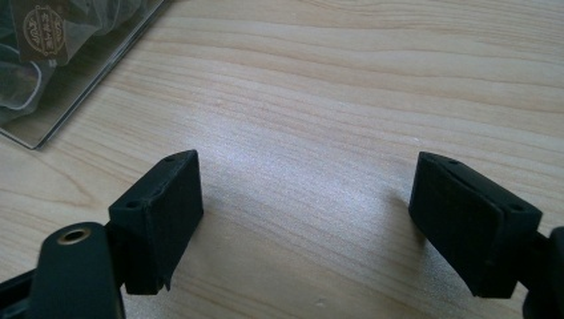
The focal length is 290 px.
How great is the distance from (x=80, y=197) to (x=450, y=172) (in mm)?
125

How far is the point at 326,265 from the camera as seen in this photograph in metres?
0.098

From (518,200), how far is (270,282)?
0.072m

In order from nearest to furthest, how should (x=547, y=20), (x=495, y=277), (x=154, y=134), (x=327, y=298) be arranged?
(x=495, y=277) → (x=327, y=298) → (x=154, y=134) → (x=547, y=20)

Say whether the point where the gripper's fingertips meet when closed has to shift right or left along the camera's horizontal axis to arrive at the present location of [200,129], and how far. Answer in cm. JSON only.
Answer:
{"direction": "left", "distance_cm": 4.3}

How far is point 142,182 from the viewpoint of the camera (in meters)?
0.070

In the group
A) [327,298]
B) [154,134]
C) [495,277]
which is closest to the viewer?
[495,277]

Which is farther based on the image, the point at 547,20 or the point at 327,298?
the point at 547,20

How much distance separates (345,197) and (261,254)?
0.037 metres

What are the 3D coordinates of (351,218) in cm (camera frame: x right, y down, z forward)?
(2.6, 2.1, 10.5)

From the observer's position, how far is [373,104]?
0.128m

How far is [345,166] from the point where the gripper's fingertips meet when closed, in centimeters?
1.7

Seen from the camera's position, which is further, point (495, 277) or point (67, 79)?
point (67, 79)

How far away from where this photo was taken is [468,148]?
0.118m

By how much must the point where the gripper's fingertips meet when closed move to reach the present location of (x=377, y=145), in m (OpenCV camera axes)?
(0.030, -0.014, 0.006)

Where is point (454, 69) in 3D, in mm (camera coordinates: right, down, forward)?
(83, -43, 137)

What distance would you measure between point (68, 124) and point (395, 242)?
0.459 feet

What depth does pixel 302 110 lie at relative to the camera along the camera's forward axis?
12.6cm

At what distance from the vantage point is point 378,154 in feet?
0.382

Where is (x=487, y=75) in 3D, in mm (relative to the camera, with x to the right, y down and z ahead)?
(98, -40, 135)

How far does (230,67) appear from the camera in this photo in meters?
0.137

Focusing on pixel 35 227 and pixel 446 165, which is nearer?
pixel 446 165

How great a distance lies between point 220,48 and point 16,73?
8.0 centimetres

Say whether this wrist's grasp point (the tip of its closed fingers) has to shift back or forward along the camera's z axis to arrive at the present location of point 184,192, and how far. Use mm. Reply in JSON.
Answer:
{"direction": "back", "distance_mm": 34}

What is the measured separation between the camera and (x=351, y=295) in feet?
0.307

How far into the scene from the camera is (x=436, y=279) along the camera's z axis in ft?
0.314
